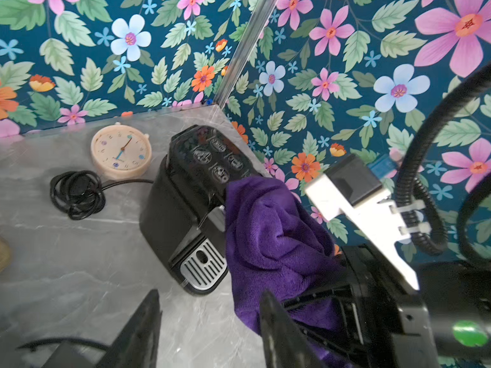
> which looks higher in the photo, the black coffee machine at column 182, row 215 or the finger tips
The black coffee machine at column 182, row 215.
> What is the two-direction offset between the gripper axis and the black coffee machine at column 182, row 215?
Left by 43 millimeters, then down by 89 millimeters.
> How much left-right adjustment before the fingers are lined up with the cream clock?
Left by 207 millimeters.
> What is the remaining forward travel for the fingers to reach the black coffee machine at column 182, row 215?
Roughly 179 millimeters.
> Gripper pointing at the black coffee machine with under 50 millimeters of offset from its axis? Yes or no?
No.
